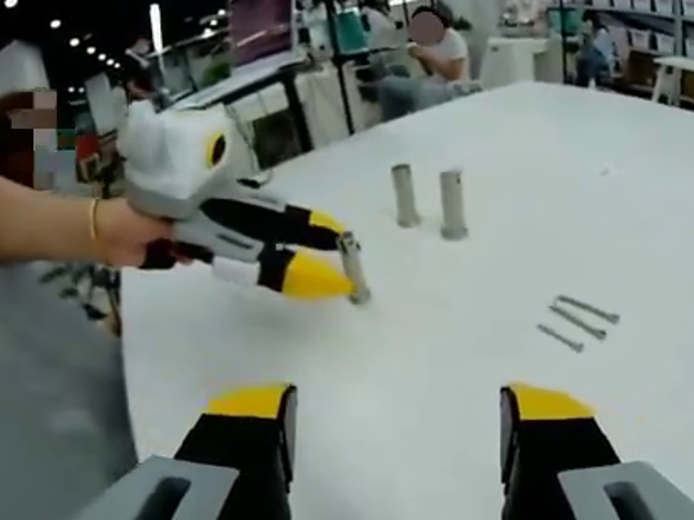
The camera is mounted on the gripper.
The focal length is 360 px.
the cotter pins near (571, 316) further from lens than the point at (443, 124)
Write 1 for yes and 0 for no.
0

